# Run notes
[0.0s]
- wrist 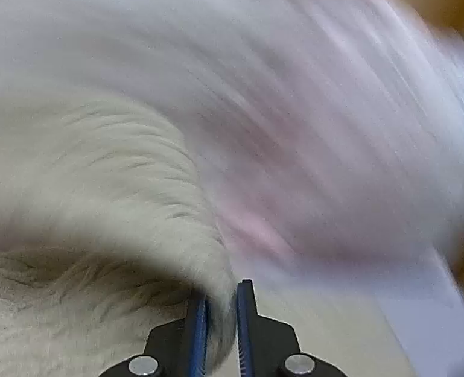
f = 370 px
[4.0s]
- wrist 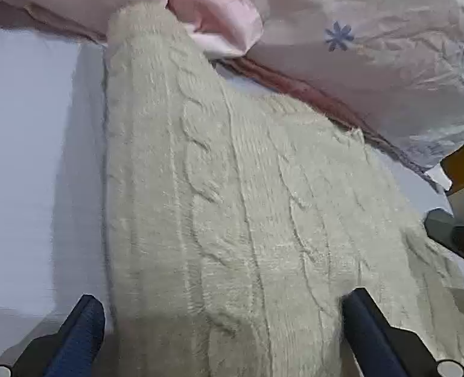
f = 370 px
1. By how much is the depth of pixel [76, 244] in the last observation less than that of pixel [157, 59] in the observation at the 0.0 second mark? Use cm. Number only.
16.3
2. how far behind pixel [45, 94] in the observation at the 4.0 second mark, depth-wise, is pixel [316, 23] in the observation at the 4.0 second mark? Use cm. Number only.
8.9
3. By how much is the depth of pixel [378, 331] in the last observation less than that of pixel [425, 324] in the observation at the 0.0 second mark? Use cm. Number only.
35.5
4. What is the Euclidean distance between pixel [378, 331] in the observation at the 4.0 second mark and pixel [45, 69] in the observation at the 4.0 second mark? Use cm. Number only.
16.3
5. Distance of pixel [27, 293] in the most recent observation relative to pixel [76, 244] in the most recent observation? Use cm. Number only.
2.6
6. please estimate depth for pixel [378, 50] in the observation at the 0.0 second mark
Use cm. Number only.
38.7
